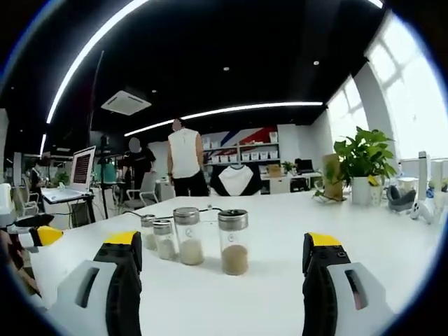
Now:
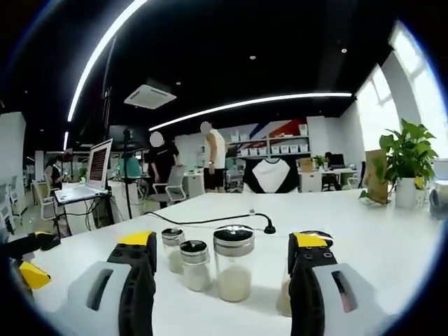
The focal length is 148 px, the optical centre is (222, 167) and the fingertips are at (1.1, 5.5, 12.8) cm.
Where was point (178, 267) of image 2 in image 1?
[154, 246]
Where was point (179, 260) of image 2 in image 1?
[155, 239]
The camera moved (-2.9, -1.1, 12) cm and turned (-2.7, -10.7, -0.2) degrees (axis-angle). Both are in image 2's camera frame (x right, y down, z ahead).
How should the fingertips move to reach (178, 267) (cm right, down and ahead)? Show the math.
In image 1: (154, 246)
Lens distortion: too large to triangulate
Depth ≈ 23.2 cm
Right of the camera ≈ -8.7 cm
Down from the camera ≈ 19.6 cm
Offset = (right, down, depth) - fingertips = (-8.7, 19.6, 23.2) - (1.1, 5.5, 12.8) = (-9.8, 14.1, 10.4) cm
Between the fingers? no
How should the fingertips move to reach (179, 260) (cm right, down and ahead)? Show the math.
In image 1: (155, 239)
Lens distortion: too large to triangulate
Depth ≈ 23.2 cm
Right of the camera ≈ -8.1 cm
Down from the camera ≈ 17.7 cm
Offset = (right, down, depth) - fingertips = (-8.1, 17.7, 23.2) - (1.1, 5.5, 12.8) = (-9.2, 12.2, 10.4) cm
Between the fingers? no
